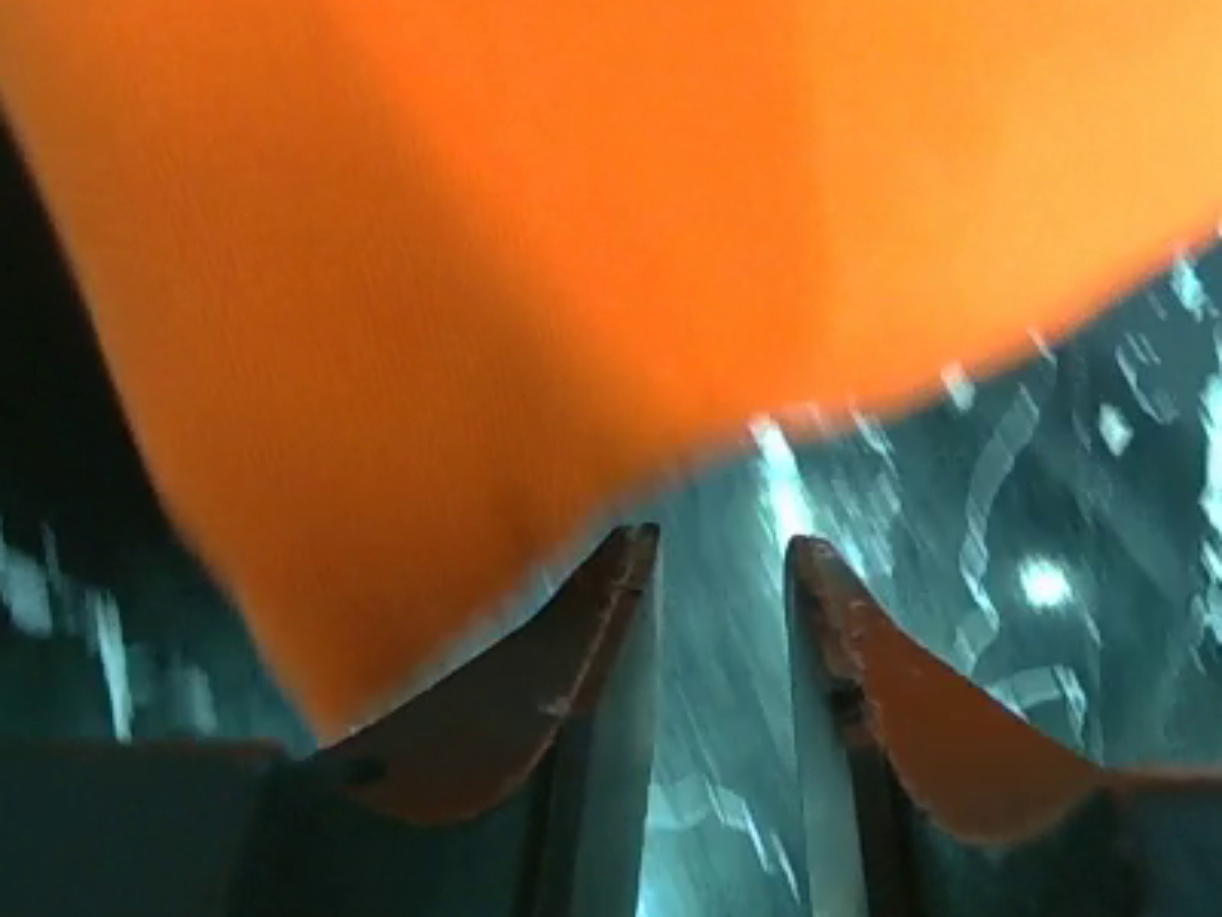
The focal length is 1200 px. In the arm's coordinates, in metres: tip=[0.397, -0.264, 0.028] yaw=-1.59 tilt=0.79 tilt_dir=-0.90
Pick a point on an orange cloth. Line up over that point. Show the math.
Orange cloth: at (533, 74)
Going straight down, the gripper lands at: (653, 514)
Error right in the image ~ -0.018 m
Error up in the image ~ 0.059 m
Image right, in the arm's axes = (cos(yaw), sin(yaw)) = (cos(-1.59), sin(-1.59)) = (-0.019, -1.000)
Image up, in the arm's axes = (-sin(yaw), cos(yaw)) = (1.000, -0.019)
Move = error right * image right + error up * image up = -0.018 * (-0.019, -1.000) + 0.059 * (1.000, -0.019) = (0.059, 0.017) m
New position = tip + move = (0.397, -0.264) + (0.059, 0.017) = (0.456, -0.247) m
Distance to move = sqrt(0.059**2 + 0.017**2) = 0.061 m
Lined up to begin with (within 0.02 m)? 0.061 >= 0.02, so no
